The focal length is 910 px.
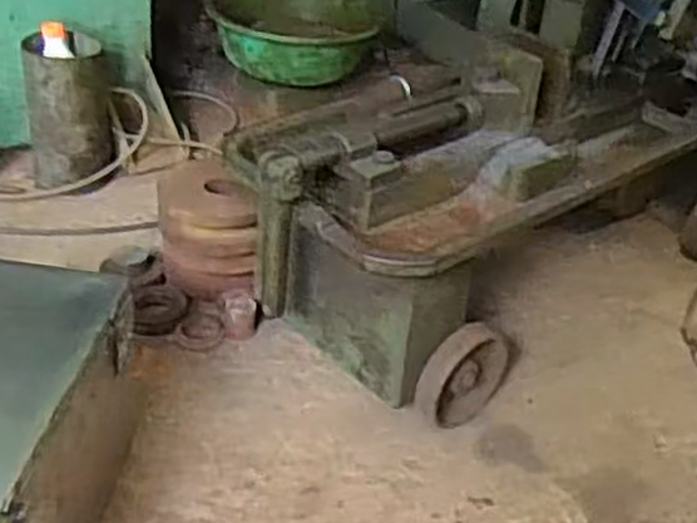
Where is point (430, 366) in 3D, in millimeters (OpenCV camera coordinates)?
(97, 123, 1066)

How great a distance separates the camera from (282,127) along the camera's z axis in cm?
113.2

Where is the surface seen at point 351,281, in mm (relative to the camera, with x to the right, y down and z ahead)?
(5, 23, 1056)

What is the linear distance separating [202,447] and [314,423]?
134 millimetres

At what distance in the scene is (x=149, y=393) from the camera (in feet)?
3.681

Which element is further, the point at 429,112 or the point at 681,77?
the point at 681,77

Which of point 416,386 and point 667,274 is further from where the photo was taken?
point 667,274

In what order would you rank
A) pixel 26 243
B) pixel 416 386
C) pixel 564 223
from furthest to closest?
pixel 564 223, pixel 26 243, pixel 416 386

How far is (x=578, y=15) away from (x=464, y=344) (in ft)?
1.635

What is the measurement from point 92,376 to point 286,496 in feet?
0.909

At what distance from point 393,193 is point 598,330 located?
45.0cm

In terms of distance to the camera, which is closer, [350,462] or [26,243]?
[350,462]

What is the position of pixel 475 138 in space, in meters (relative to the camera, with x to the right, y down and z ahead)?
(0.158, -0.152, 1.108)

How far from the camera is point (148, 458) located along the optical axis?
1044 millimetres

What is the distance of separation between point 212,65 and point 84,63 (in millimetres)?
566

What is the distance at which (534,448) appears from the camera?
3.595ft

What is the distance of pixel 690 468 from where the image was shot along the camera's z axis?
108.3 cm

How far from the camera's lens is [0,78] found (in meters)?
1.452

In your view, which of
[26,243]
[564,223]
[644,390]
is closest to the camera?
[644,390]

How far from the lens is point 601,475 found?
1069 millimetres

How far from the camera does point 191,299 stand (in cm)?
127.4

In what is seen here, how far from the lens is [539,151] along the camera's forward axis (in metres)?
1.085

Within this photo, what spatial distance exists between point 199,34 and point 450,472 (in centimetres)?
122.3
